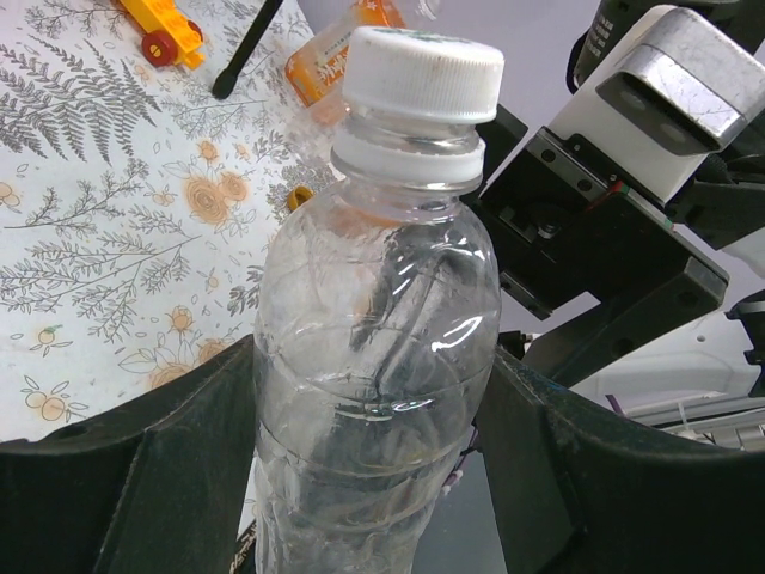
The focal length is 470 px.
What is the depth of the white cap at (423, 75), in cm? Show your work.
Actual size ≈ 3.1 cm
Opposite edges: (346, 63), (498, 88)
Apparent size = √((498 - 346)² + (88 - 63)²) = 154 px
Depth = focal length · actual size / apparent size = 470 · 3.1 / 154 = 9.5 cm
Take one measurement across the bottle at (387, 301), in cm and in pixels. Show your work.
Actual size ≈ 5.9 cm
Opposite edges: (261, 300), (499, 302)
Apparent size = √((499 - 261)² + (302 - 300)²) = 238 px
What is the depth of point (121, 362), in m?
0.30
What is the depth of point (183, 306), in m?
0.35
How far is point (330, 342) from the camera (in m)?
0.10
